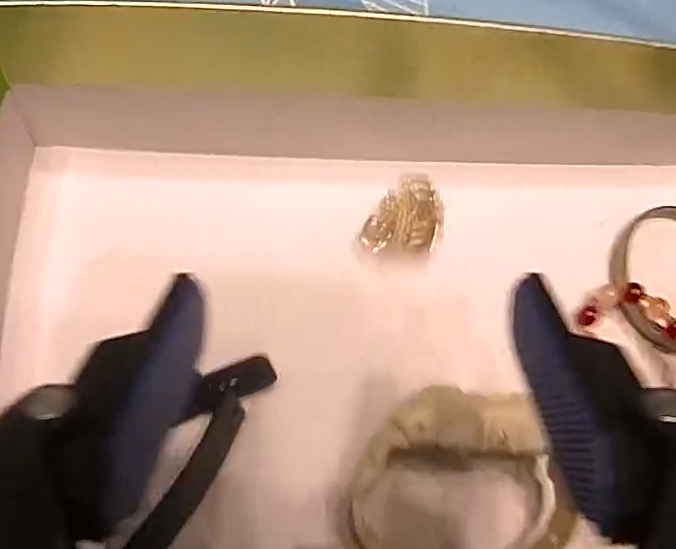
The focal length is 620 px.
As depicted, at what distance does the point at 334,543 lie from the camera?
0.553ft

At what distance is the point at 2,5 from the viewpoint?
0.435 feet

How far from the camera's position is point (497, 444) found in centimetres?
14.8

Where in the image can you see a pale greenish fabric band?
(456, 493)

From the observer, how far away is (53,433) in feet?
0.25

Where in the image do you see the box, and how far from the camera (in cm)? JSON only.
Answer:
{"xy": [376, 49], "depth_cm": 16.0}

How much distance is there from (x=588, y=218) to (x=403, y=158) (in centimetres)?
7.5

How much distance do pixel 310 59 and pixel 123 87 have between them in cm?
5.7

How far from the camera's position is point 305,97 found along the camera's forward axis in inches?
6.97

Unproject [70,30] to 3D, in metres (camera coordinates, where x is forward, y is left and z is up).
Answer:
(0.144, 0.072, 0.061)

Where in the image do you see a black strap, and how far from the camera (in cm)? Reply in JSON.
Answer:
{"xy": [204, 455], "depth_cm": 16.0}

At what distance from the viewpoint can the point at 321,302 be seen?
19.5 centimetres

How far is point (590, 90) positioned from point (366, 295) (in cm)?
9.8

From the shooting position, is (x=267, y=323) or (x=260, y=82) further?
(x=267, y=323)

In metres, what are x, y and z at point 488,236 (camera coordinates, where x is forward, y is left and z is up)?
(0.211, -0.052, 0.012)

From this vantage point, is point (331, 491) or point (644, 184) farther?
point (644, 184)

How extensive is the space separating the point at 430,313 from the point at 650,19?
20.7cm

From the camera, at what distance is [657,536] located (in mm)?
59

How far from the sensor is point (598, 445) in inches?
3.11

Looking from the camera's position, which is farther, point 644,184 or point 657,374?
point 644,184
